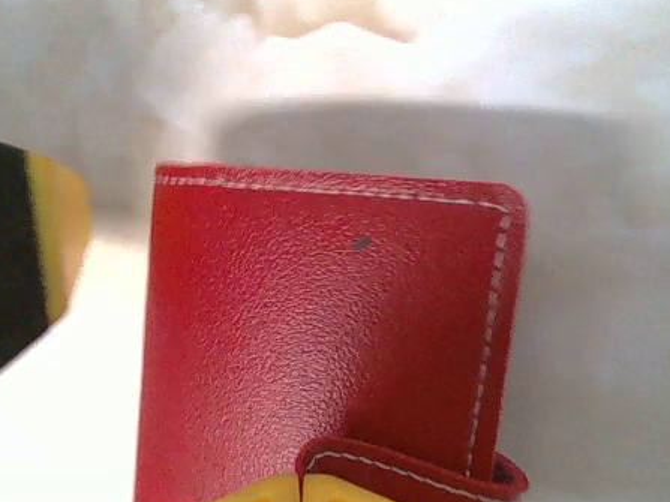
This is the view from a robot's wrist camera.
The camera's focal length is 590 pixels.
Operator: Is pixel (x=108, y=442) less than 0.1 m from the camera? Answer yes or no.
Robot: no
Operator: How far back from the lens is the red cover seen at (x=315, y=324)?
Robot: 0.096 m
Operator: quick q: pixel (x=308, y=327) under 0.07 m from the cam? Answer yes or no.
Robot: no
